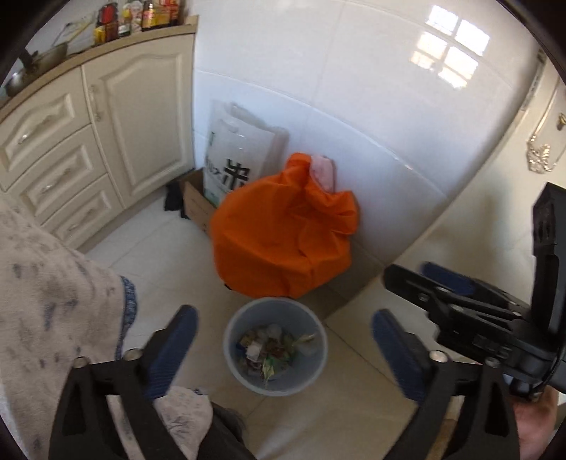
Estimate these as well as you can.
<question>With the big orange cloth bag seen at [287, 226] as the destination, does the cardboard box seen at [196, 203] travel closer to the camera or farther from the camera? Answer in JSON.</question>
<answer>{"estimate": "closer"}</answer>
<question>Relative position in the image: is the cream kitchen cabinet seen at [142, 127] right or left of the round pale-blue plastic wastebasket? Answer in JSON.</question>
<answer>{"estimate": "left"}</answer>
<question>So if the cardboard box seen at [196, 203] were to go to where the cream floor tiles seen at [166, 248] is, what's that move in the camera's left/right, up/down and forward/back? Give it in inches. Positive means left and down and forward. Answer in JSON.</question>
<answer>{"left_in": 6, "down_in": 7, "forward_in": 1}</answer>
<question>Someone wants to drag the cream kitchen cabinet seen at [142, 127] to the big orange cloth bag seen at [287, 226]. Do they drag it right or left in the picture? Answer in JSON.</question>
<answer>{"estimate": "right"}</answer>
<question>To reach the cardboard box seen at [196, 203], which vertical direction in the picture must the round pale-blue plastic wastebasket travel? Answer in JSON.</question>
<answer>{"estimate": "up"}</answer>
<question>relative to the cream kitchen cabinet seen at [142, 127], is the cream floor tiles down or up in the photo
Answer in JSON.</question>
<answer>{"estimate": "down"}</answer>
